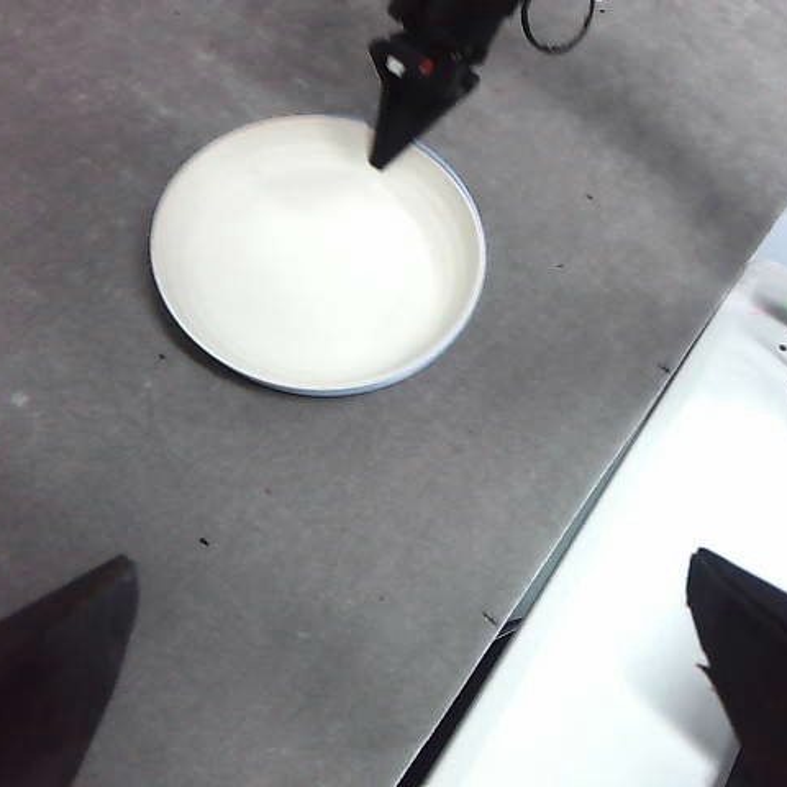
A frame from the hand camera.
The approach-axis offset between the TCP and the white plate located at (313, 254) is 401 mm.
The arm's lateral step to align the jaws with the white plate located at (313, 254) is 70 mm to the left.
